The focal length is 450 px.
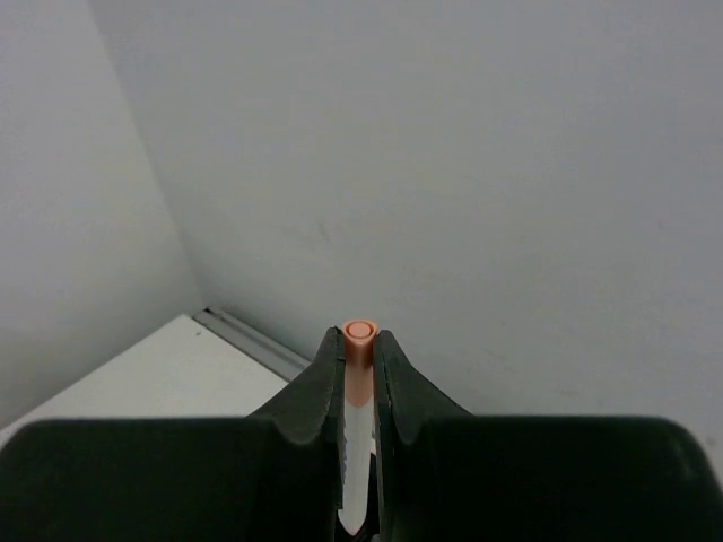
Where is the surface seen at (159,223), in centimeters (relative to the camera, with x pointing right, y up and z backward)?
(-36.1, 9.2, -76.1)

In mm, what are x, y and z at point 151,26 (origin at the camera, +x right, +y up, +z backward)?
(-265, 304, -534)

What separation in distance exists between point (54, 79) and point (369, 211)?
1.596 feet

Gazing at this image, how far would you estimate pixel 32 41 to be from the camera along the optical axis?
557 millimetres

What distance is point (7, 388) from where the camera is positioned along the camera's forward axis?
65.4 cm

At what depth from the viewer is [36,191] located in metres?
0.608

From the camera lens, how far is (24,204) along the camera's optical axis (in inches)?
23.67

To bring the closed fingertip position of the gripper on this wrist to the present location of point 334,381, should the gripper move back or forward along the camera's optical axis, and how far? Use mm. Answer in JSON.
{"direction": "back", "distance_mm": 49}

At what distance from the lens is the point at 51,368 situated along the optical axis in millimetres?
692

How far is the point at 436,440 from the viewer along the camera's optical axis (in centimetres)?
4.0

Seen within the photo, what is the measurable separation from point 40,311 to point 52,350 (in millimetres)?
71

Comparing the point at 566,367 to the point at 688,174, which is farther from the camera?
the point at 566,367

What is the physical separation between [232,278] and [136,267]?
0.175 metres

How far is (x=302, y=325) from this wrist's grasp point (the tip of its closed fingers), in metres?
0.509

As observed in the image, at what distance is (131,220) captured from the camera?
0.723m

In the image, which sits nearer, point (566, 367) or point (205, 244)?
point (566, 367)

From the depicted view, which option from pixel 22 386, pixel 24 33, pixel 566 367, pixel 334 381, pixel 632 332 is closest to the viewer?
pixel 334 381

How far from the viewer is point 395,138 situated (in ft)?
1.254

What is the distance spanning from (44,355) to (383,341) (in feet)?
2.470

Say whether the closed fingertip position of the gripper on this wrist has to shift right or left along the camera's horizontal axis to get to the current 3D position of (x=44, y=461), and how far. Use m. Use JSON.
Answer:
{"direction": "left", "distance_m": 0.021}

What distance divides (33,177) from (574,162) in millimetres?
672

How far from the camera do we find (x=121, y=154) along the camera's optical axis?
680 mm

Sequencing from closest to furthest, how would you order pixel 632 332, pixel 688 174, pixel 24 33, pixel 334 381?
pixel 334 381 < pixel 688 174 < pixel 632 332 < pixel 24 33

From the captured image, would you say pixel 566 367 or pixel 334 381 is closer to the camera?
pixel 334 381

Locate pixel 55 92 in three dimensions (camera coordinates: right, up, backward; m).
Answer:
(-0.422, 0.248, -0.591)

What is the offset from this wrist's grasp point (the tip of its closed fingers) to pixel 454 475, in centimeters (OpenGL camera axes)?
(1.0, 0.4, 11.0)

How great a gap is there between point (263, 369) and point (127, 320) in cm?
31.7
